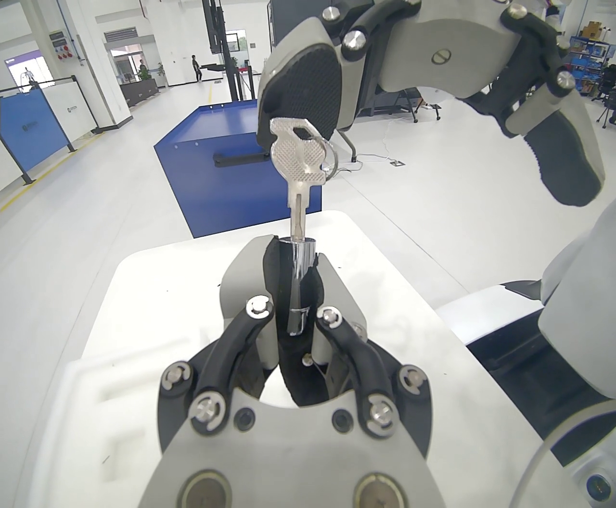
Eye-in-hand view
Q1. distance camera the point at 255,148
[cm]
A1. The camera sees the point at 255,148 at a depth of 56.2 cm.

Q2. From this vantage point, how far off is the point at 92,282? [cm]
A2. The distance from the camera to the point at 92,282 is 137.7 cm.

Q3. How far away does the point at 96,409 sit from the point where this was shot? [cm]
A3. In this image, the depth of the point at 96,409 is roughly 27.6 cm.

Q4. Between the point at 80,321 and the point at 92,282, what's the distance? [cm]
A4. Going straight from the point at 80,321 to the point at 92,282 covers 30.7 cm.

